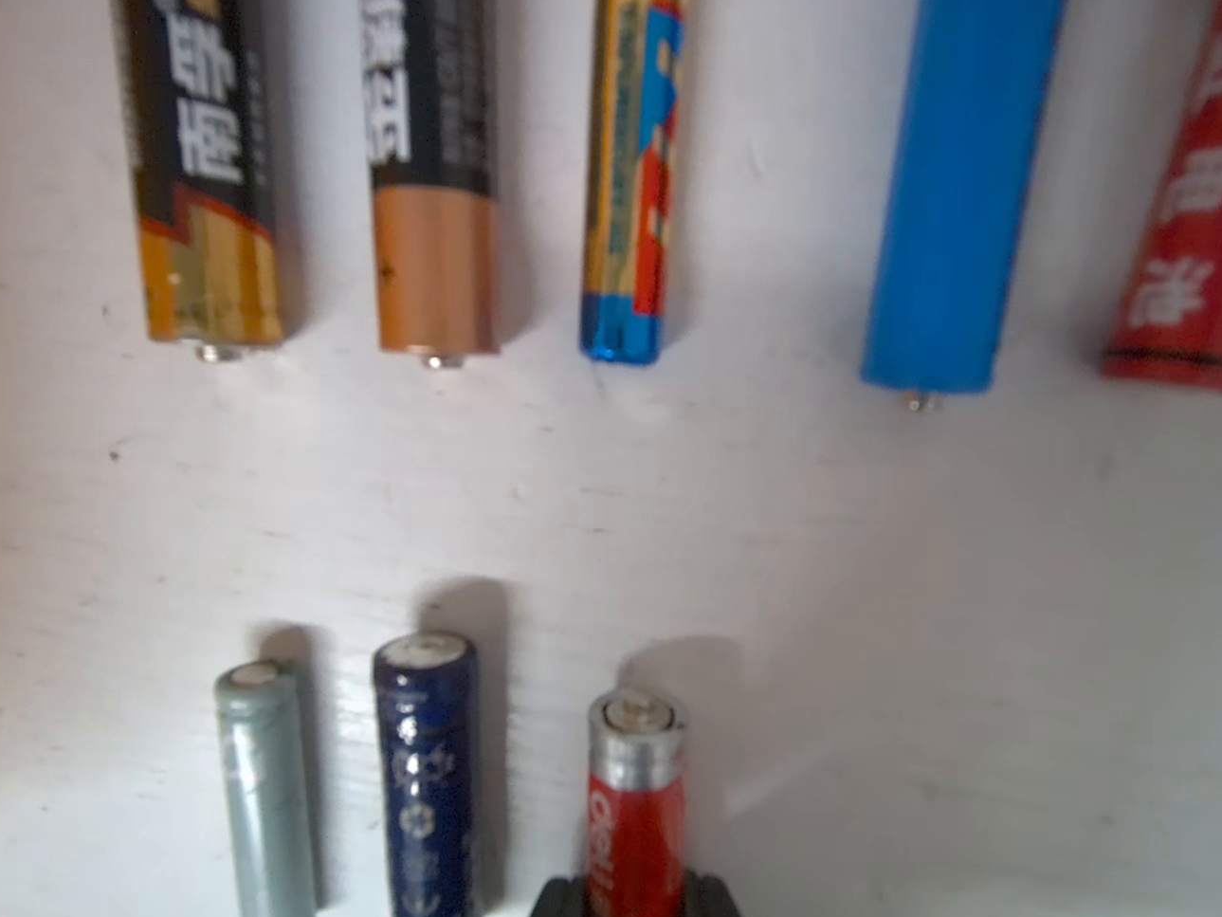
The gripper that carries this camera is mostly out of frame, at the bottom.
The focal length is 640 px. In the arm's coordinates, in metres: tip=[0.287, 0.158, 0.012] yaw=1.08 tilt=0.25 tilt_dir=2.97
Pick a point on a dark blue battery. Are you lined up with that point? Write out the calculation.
Dark blue battery: pixel (425, 671)
Where the gripper would land: (624, 912)
Gap right in the picture ~ -0.024 m
Gap up in the picture ~ 0.039 m
Picture right, in the arm's axes = (cos(yaw), sin(yaw)) = (cos(1.08), sin(1.08)) = (0.471, 0.882)
Picture up, in the arm's axes = (-sin(yaw), cos(yaw)) = (-0.882, 0.471)
Move = gap right * picture right + gap up * picture up = -0.024 * (0.471, 0.882) + 0.039 * (-0.882, 0.471) = (-0.046, -0.003) m
Target = tip + move = (0.287, 0.158) + (-0.046, -0.003) = (0.241, 0.155) m
Length of the move = sqrt((-0.046)**2 + (-0.003)**2) = 0.046 m
Lined up (within 0.02 m)? 0.046 >= 0.02, so no
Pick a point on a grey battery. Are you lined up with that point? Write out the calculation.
Grey battery: pixel (260, 699)
Where the gripper would land: (624, 912)
Gap right in the picture ~ -0.049 m
Gap up in the picture ~ 0.033 m
Picture right, in the arm's axes = (cos(yaw), sin(yaw)) = (cos(1.08), sin(1.08)) = (0.471, 0.882)
Picture up, in the arm's axes = (-sin(yaw), cos(yaw)) = (-0.882, 0.471)
Move = gap right * picture right + gap up * picture up = -0.049 * (0.471, 0.882) + 0.033 * (-0.882, 0.471) = (-0.052, -0.028) m
Target = tip + move = (0.287, 0.158) + (-0.052, -0.028) = (0.235, 0.130) m
Length of the move = sqrt((-0.052)**2 + (-0.028)**2) = 0.059 m
Lined up (within 0.02 m)? 0.059 >= 0.02, so no
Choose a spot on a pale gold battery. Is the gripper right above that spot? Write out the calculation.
Pale gold battery: pixel (437, 225)
Where the gripper would land: (624, 912)
Gap right in the picture ~ -0.020 m
Gap up in the picture ~ 0.087 m
Picture right, in the arm's axes = (cos(yaw), sin(yaw)) = (cos(1.08), sin(1.08)) = (0.471, 0.882)
Picture up, in the arm's axes = (-sin(yaw), cos(yaw)) = (-0.882, 0.471)
Move = gap right * picture right + gap up * picture up = -0.020 * (0.471, 0.882) + 0.087 * (-0.882, 0.471) = (-0.086, 0.023) m
Target = tip + move = (0.287, 0.158) + (-0.086, 0.023) = (0.201, 0.181) m
Length of the move = sqrt((-0.086)**2 + 0.023**2) = 0.089 m
Lined up (within 0.02 m)? 0.089 >= 0.02, so no
